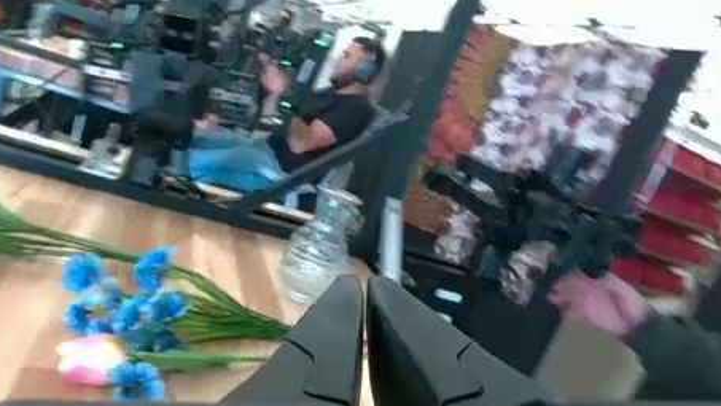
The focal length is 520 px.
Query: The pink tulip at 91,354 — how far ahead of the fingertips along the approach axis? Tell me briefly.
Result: The pink tulip at 91,354: 21.4 centimeters.
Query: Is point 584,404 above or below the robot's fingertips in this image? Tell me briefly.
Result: In the image, point 584,404 is below the robot's fingertips.
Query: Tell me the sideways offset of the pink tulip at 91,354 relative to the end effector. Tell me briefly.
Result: Should be 17.4 centimeters left.
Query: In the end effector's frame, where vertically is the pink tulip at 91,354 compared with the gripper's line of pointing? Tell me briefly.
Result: Looks like 16.4 centimeters down.
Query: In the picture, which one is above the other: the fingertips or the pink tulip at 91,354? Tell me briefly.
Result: The fingertips appear above the pink tulip at 91,354 in the picture.
